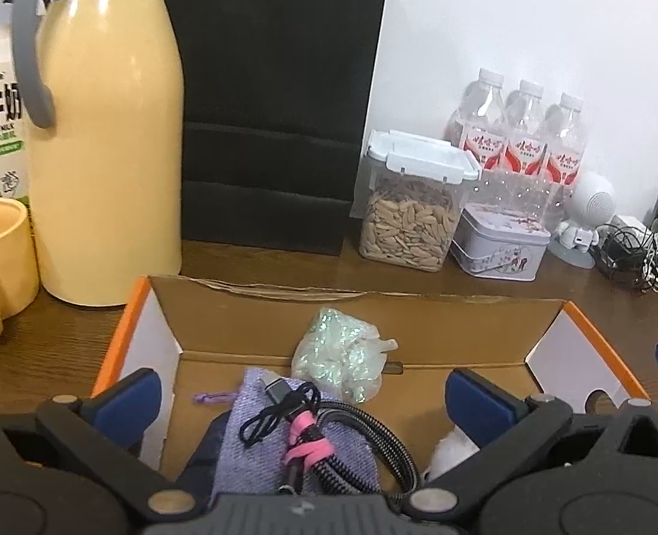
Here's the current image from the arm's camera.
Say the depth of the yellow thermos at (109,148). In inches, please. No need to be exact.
11 in.
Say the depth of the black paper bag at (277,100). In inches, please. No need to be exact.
16 in.
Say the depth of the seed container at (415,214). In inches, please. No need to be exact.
18 in.
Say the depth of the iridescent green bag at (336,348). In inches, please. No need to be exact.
11 in.
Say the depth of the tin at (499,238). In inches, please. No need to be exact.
19 in.
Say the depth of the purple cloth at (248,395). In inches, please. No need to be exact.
9 in.
